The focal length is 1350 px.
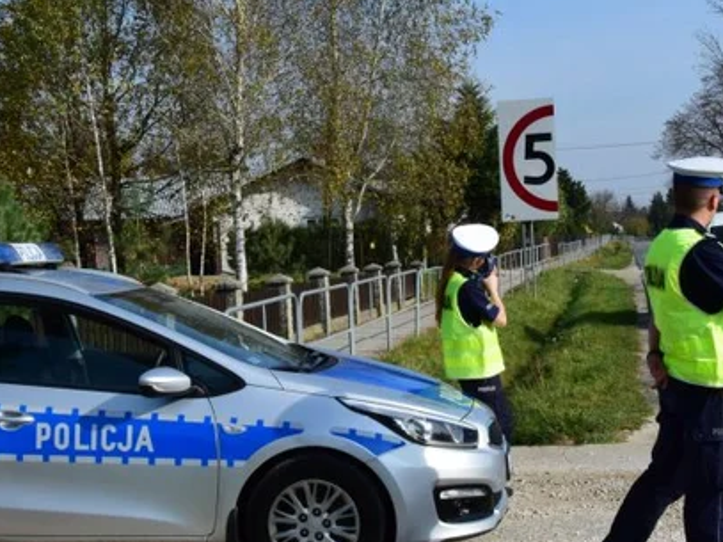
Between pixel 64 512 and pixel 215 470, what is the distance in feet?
2.38

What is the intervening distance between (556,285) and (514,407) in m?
26.2

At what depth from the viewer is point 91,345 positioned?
6401 mm

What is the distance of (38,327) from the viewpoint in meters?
6.44

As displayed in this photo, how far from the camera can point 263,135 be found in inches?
1273

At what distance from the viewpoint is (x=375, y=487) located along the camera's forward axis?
6.10m

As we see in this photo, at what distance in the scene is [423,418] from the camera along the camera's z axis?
631 centimetres

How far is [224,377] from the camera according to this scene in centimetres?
626

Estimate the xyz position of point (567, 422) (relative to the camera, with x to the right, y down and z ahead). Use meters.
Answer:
(1.69, 1.24, 10.96)

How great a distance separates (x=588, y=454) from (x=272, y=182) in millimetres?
27020

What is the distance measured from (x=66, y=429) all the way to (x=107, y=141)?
29890 millimetres

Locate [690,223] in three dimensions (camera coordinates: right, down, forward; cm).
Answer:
(132, -19, 540)

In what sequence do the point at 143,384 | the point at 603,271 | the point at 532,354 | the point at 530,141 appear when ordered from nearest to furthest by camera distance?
1. the point at 143,384
2. the point at 530,141
3. the point at 532,354
4. the point at 603,271

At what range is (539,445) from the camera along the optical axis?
34.9 ft

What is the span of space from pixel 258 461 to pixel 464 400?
4.10 ft

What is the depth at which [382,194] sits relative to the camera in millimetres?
41081

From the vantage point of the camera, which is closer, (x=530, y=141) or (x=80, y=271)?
(x=80, y=271)

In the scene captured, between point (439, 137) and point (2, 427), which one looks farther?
point (439, 137)

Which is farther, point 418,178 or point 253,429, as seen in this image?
point 418,178

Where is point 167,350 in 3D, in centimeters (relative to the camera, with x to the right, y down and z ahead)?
(-90, 37, 633)

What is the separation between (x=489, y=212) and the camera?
193ft

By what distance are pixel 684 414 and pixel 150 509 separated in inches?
97.0

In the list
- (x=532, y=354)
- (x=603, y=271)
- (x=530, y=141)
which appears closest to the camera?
(x=530, y=141)
